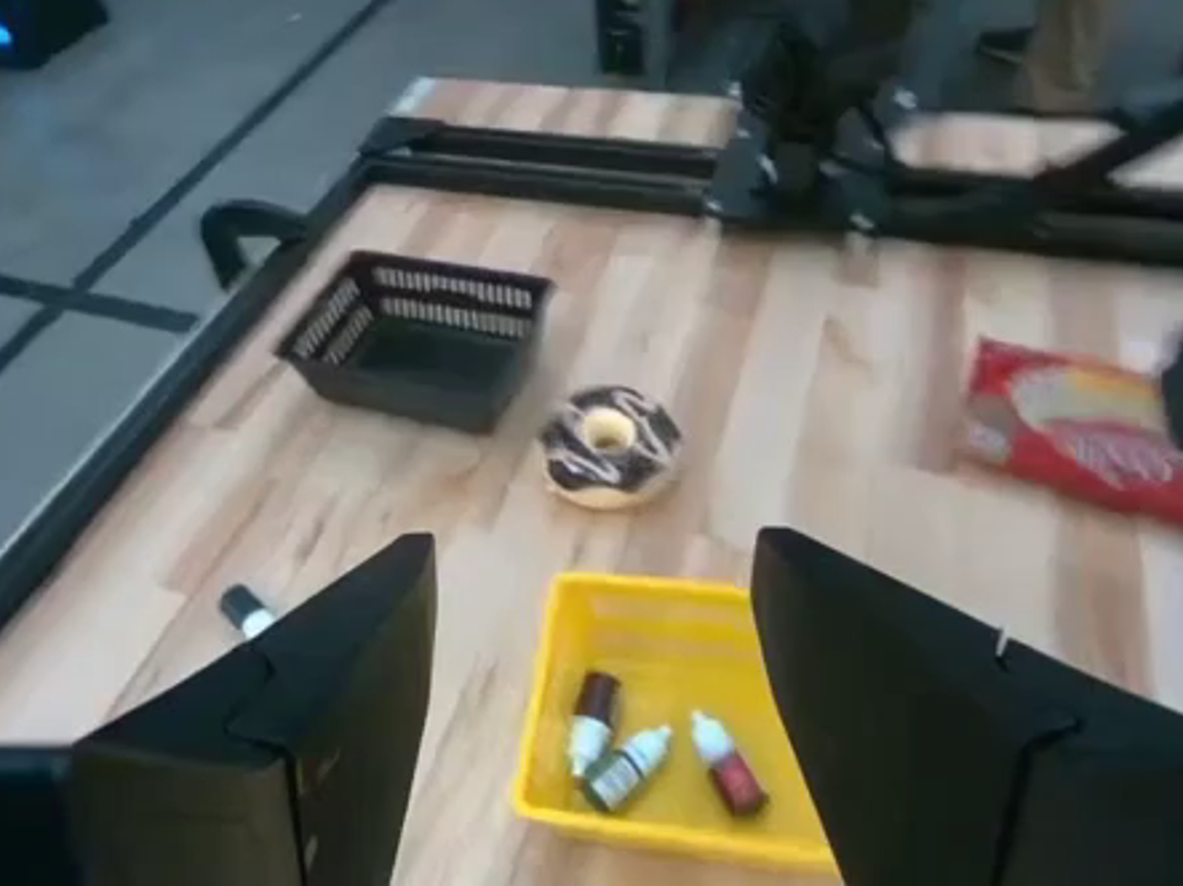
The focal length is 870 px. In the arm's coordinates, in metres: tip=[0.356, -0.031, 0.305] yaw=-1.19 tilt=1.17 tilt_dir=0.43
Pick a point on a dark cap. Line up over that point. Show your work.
Dark cap: pixel (594, 703)
Spot straight below the gripper: below the picture
Error right in the picture ≈ -0.012 m
Error up in the picture ≈ 0.136 m
Picture right, in the arm's axes = (cos(yaw), sin(yaw)) = (cos(-1.19), sin(-1.19)) = (0.372, -0.928)
Picture up, in the arm's axes = (-sin(yaw), cos(yaw)) = (0.928, 0.372)
Move = error right × picture right + error up × picture up = -0.012 × (0.372, -0.928) + 0.136 × (0.928, 0.372) = (0.122, 0.062) m
Target = tip + move = (0.356, -0.031) + (0.122, 0.062) = (0.478, 0.031) m
Distance to move = √(0.122² + 0.062²) = 0.137 m
Lined up to begin with (within 0.02 m)? 0.137 ≥ 0.02, so no
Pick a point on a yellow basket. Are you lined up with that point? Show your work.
Yellow basket: pixel (660, 631)
Spot straight below the gripper: below the picture
Error right in the picture ≈ 0.023 m
Error up in the picture ≈ 0.168 m
Picture right, in the arm's axes = (cos(yaw), sin(yaw)) = (cos(-1.19), sin(-1.19)) = (0.372, -0.928)
Picture up, in the arm's axes = (-sin(yaw), cos(yaw)) = (0.928, 0.372)
Move = error right × picture right + error up × picture up = 0.023 × (0.372, -0.928) + 0.168 × (0.928, 0.372) = (0.164, 0.041) m
Target = tip + move = (0.356, -0.031) + (0.164, 0.041) = (0.520, 0.010) m
Distance to move = √(0.164² + 0.041²) = 0.169 m
Lined up (within 0.02 m)? 0.169 ≥ 0.02, so no
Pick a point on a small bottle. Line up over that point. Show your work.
Small bottle: pixel (743, 793)
Spot straight below the gripper: below the picture
Error right in the picture ≈ 0.051 m
Error up in the picture ≈ 0.092 m
Picture right, in the arm's axes = (cos(yaw), sin(yaw)) = (cos(-1.19), sin(-1.19)) = (0.372, -0.928)
Picture up, in the arm's axes = (-sin(yaw), cos(yaw)) = (0.928, 0.372)
Move = error right × picture right + error up × picture up = 0.051 × (0.372, -0.928) + 0.092 × (0.928, 0.372) = (0.104, -0.013) m
Target = tip + move = (0.356, -0.031) + (0.104, -0.013) = (0.460, -0.044) m
Distance to move = √(0.104² + (-0.013)²) = 0.105 m
Lined up to begin with (within 0.02 m)? 0.105 ≥ 0.02, so no
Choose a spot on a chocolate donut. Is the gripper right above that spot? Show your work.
Chocolate donut: pixel (612, 433)
Spot straight below the gripper: below the picture
Error right in the picture ≈ 0.009 m
Error up in the picture ≈ 0.299 m
Picture right, in the arm's axes = (cos(yaw), sin(yaw)) = (cos(-1.19), sin(-1.19)) = (0.372, -0.928)
Picture up, in the arm's axes = (-sin(yaw), cos(yaw)) = (0.928, 0.372)
Move = error right × picture right + error up × picture up = 0.009 × (0.372, -0.928) + 0.299 × (0.928, 0.372) = (0.281, 0.103) m
Target = tip + move = (0.356, -0.031) + (0.281, 0.103) = (0.637, 0.072) m
Distance to move = √(0.281² + 0.103²) = 0.299 m
Lined up (within 0.02 m)? 0.299 ≥ 0.02, so no
